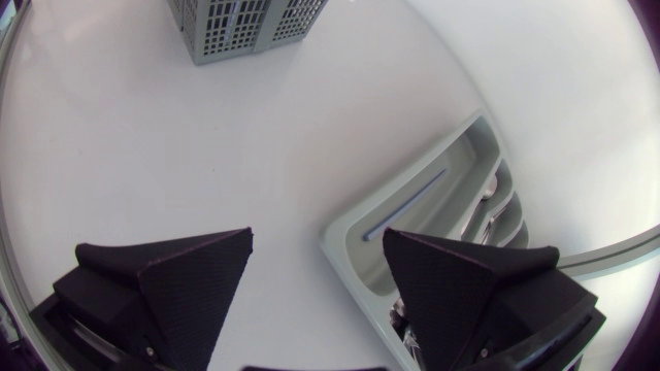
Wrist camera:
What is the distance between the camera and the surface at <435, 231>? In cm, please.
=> 23.0
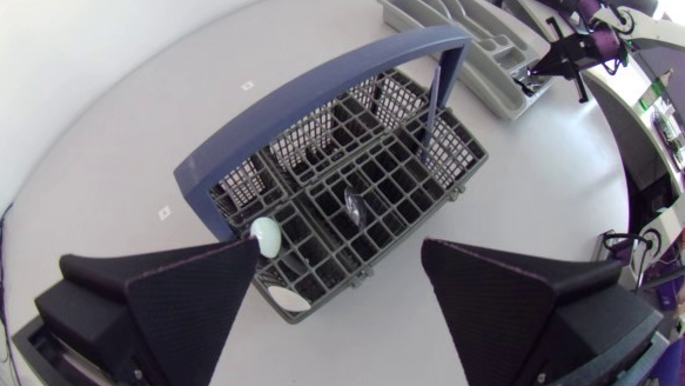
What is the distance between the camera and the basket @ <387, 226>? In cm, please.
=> 19.2
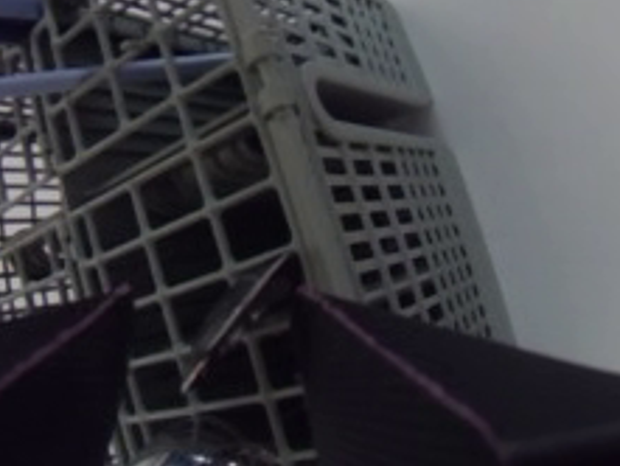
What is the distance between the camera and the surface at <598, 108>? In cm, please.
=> 20.2
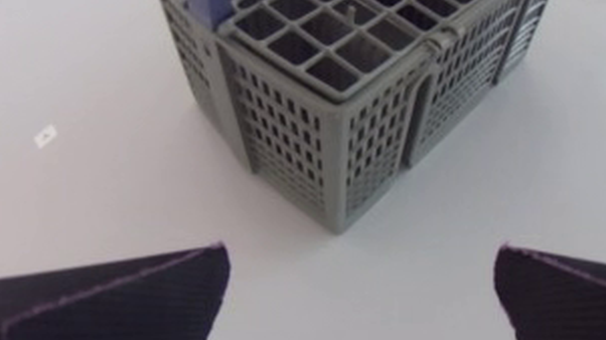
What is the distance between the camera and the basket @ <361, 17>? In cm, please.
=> 18.1
